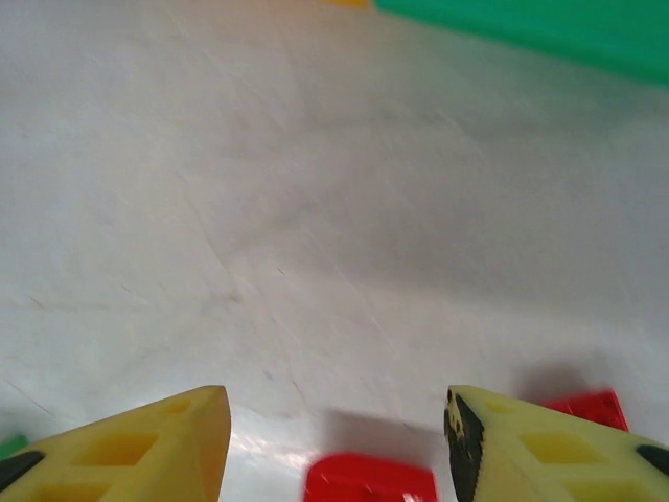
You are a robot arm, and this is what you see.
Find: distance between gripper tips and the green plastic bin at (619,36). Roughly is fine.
5 inches.

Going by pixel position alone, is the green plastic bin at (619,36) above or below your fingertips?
Above.

